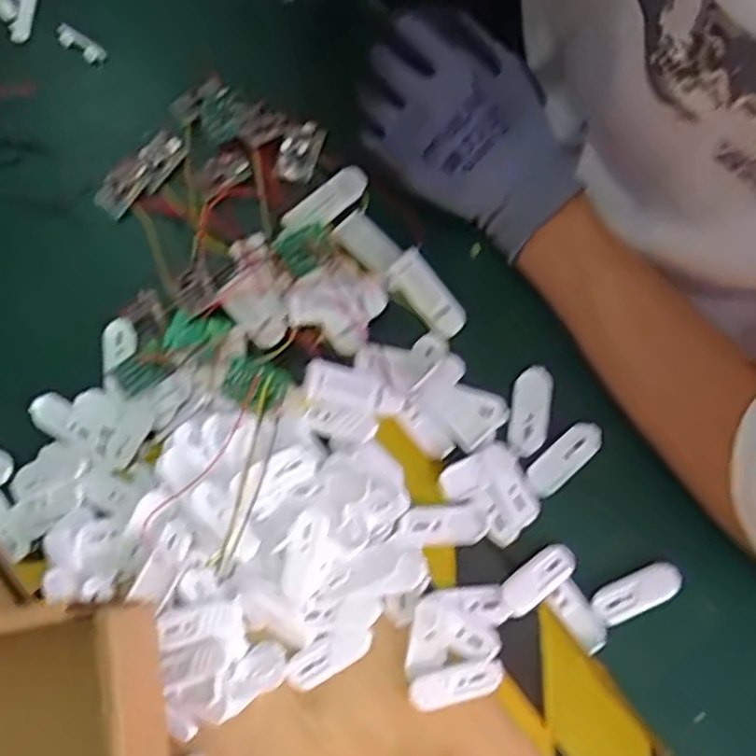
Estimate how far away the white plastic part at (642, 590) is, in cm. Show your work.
Endpoints: (595, 613), (681, 573)
Real size: about 5.3 cm
Size in the image = sqrt((681 - 595)^2 + (613 - 573)^2) = 95 px
Focal length: about 740 px
Depth = focal length * real size / size in the image = 740 * 5.3 / 95 = 41.3 cm
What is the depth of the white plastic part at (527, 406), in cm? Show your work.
Endpoints: (536, 365), (524, 458)
Real size: about 5.6 cm
Size in the image = sqrt((536 - 524)^2 + (458 - 365)^2) = 94 px
Depth = focal length * real size / size in the image = 740 * 5.6 / 94 = 44.1 cm
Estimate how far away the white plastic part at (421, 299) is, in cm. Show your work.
Endpoints: (396, 260), (455, 336)
Real size: about 5.9 cm
Size in the image = sqrt((455 - 396)^2 + (336 - 260)^2) = 96 px
Depth = focal length * real size / size in the image = 740 * 5.9 / 96 = 45.5 cm
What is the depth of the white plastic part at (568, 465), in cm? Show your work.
Endpoints: (532, 489), (599, 426)
Real size: about 5.4 cm
Size in the image = sqrt((599 - 532)^2 + (489 - 426)^2) = 92 px
Depth = focal length * real size / size in the image = 740 * 5.4 / 92 = 43.4 cm
